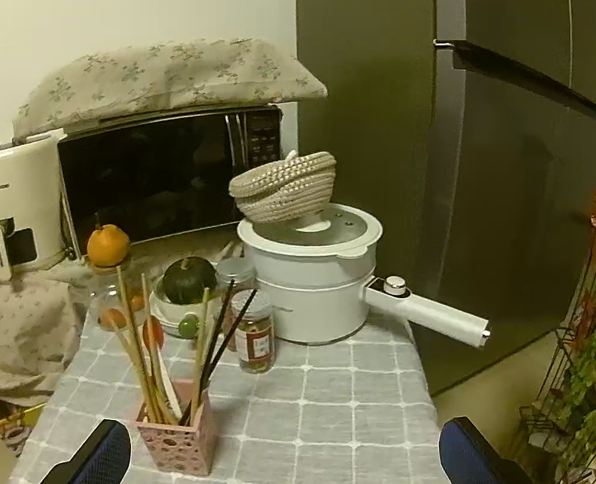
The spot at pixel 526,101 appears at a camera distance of 60.4 centimetres.
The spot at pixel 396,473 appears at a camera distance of 36.7 centimetres.
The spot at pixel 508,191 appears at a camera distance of 66.5 centimetres.
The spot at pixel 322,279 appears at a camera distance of 53.6 centimetres.
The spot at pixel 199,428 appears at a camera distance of 34.3 centimetres.
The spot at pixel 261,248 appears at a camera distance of 53.4 centimetres.
